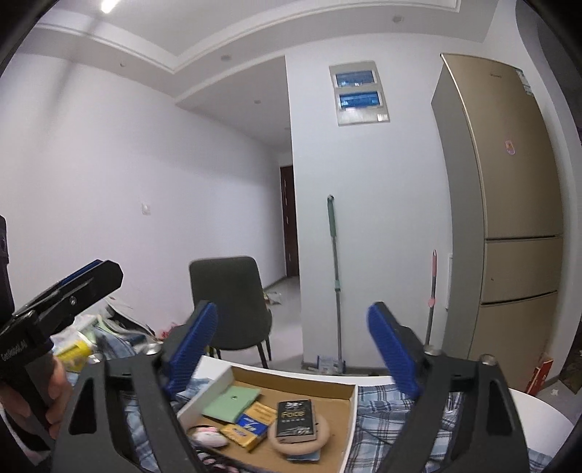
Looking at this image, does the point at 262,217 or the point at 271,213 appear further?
the point at 271,213

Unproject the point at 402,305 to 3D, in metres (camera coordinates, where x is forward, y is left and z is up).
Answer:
(1.193, -0.678, -0.374)

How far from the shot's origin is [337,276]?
1.32m

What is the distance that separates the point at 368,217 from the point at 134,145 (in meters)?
1.93

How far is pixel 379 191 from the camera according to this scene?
1.20m

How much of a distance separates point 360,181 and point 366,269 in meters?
0.52

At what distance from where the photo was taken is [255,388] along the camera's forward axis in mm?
355

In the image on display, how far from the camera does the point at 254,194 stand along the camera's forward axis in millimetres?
3438

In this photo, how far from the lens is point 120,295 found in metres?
1.36

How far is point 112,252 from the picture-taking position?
1323mm

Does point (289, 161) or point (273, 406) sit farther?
point (289, 161)

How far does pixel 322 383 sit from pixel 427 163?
1271 millimetres

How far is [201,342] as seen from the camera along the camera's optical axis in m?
0.09

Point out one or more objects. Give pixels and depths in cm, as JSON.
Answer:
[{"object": "black packet", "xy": [295, 418], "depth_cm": 22.1}]

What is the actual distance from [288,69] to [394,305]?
1799 millimetres

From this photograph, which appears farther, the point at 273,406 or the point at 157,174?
the point at 157,174

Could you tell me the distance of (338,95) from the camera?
1211mm

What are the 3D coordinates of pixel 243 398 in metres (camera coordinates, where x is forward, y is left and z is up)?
(0.306, 0.078, -0.264)
